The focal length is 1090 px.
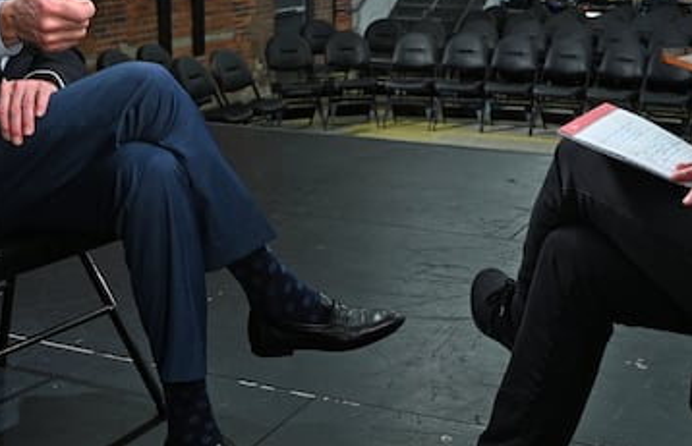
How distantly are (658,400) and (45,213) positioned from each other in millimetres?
1430

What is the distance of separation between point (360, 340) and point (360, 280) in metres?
1.34

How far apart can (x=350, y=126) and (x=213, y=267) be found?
25.0 ft

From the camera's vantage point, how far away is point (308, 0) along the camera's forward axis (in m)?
12.0

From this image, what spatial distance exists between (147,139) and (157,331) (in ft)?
1.15

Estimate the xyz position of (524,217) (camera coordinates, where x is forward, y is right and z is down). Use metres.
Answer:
(4.25, 0.70, -0.02)

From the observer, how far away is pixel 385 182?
474 centimetres

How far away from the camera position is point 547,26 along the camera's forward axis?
10.1 meters

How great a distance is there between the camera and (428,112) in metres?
9.70

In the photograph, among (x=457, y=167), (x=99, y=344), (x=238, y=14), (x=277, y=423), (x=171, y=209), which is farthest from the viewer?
(x=238, y=14)

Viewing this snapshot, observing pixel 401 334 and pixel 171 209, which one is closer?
pixel 171 209

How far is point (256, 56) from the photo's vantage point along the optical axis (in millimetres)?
11125

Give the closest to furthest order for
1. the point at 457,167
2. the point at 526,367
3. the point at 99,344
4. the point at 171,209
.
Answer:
the point at 526,367
the point at 171,209
the point at 99,344
the point at 457,167

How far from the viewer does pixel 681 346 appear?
9.40 ft

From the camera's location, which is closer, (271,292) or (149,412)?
(271,292)

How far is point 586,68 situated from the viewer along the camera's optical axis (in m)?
8.66

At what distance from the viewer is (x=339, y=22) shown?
41.5 ft

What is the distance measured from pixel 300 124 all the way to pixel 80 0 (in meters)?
7.92

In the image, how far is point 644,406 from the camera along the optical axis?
8.20 feet

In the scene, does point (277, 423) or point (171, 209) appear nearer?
point (171, 209)

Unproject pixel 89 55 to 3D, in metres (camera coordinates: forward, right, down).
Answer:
(8.85, -2.06, -1.36)

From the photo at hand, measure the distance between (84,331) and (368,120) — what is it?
6989mm

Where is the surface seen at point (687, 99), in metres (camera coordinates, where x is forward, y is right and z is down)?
(8.15, 2.62, -0.95)
